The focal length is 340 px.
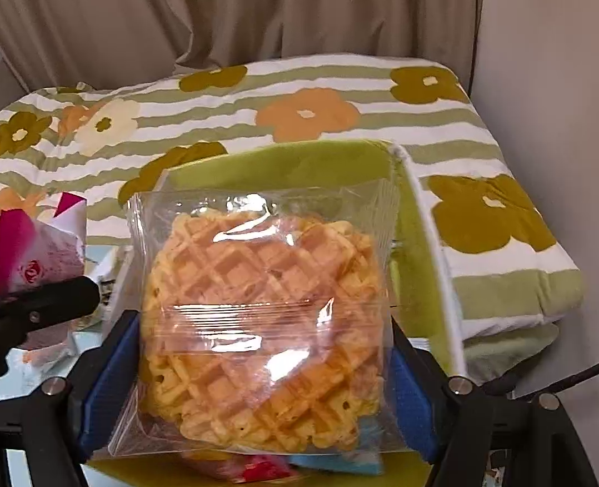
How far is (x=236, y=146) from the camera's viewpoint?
86.8 cm

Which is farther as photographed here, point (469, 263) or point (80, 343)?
point (469, 263)

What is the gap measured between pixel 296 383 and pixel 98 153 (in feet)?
3.69

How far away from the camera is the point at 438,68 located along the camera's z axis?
1.01 m

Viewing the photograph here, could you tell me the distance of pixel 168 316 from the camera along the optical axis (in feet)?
0.31

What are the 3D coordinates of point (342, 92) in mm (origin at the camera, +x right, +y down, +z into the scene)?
(140, -456, 962)

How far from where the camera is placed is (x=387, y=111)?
34.90 inches

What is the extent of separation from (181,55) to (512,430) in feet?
5.28

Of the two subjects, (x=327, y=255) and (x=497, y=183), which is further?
(x=497, y=183)

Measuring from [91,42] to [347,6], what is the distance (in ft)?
3.87

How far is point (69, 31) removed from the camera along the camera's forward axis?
111.2 centimetres

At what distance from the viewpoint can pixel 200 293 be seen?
0.317 feet

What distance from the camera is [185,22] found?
1029 millimetres

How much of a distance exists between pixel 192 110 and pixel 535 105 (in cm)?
107.9

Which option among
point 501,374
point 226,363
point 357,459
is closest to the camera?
point 226,363

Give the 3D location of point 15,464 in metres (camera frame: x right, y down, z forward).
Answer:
(-0.339, 0.291, 0.242)

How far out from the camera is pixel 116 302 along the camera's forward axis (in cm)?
24.8
